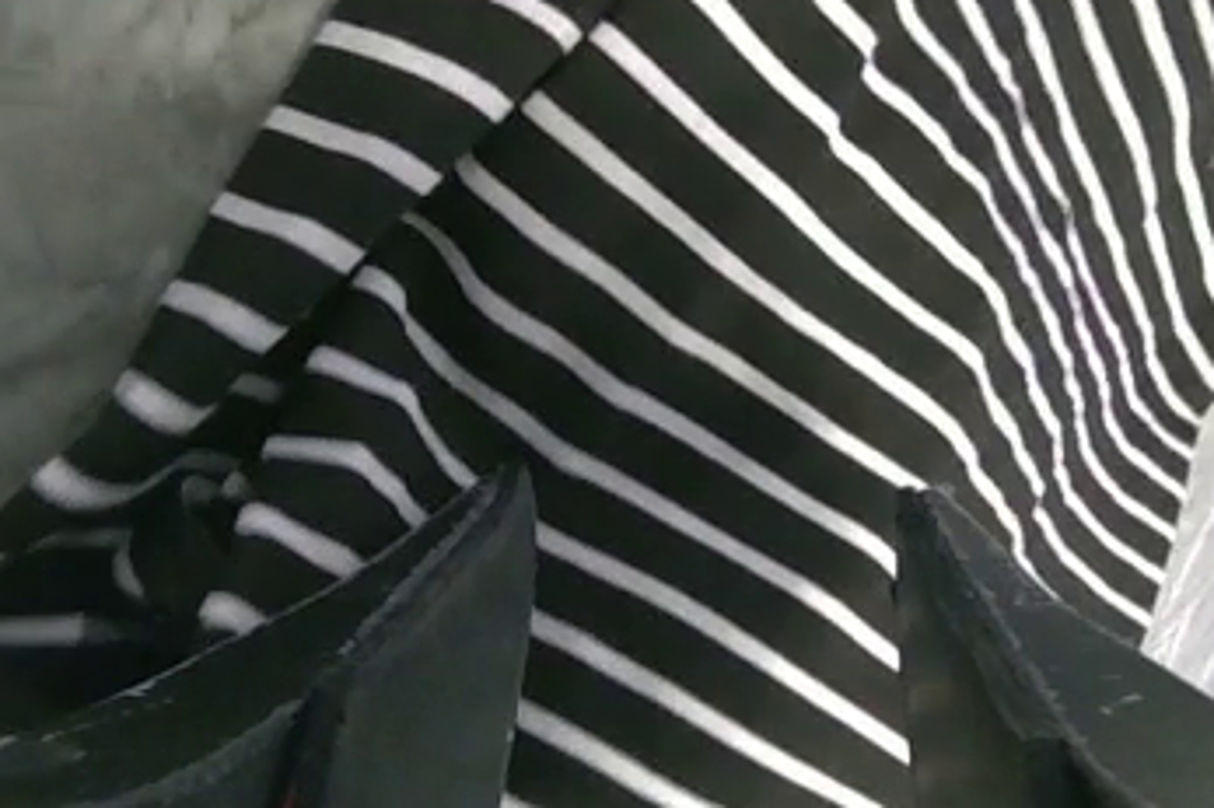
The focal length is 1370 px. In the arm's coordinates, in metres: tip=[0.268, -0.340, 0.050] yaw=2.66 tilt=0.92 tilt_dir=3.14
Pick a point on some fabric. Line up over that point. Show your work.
Fabric: pixel (764, 148)
Where the gripper would land: (581, 440)
Offset right in the picture ≈ 0.027 m
Offset up in the picture ≈ 0.030 m
Picture right, in the arm's axes = (cos(yaw), sin(yaw)) = (cos(2.66), sin(2.66)) = (-0.886, 0.463)
Picture up, in the arm's axes = (-sin(yaw), cos(yaw)) = (-0.463, -0.886)
Move = offset right × picture right + offset up × picture up = 0.027 × (-0.886, 0.463) + 0.030 × (-0.463, -0.886) = (-0.038, -0.014) m
New position = tip + move = (0.268, -0.340) + (-0.038, -0.014) = (0.230, -0.354) m
Length of the move = √((-0.038)² + (-0.014)²) = 0.040 m
Lined up already (within 0.02 m)? 0.040 ≥ 0.02, so no
